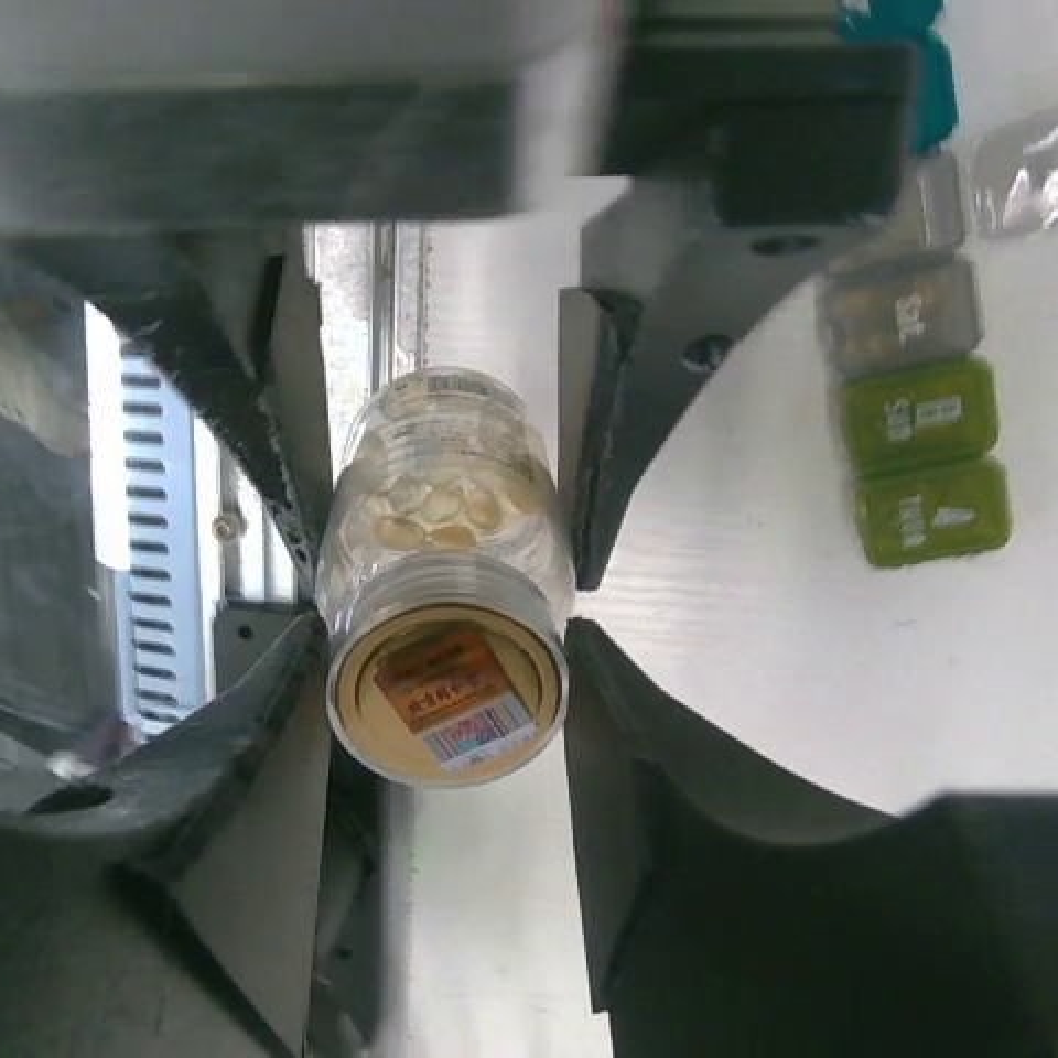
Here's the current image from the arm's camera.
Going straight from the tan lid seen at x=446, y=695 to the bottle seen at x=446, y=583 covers 0.7 in.
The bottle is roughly 1.9 in across.
